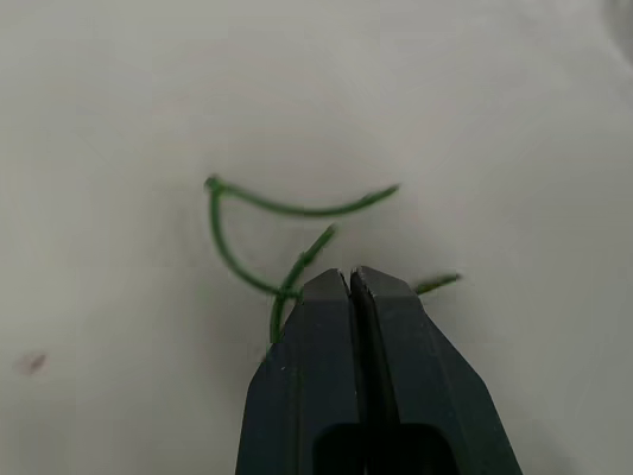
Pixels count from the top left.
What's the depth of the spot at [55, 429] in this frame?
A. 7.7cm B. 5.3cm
A
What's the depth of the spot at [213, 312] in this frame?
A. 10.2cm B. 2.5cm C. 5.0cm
A
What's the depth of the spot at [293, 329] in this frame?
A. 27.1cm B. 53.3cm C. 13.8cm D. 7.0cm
D
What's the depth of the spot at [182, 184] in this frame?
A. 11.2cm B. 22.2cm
A
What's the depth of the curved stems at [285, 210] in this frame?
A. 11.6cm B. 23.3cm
A
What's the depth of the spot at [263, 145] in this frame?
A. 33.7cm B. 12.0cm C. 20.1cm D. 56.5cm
B
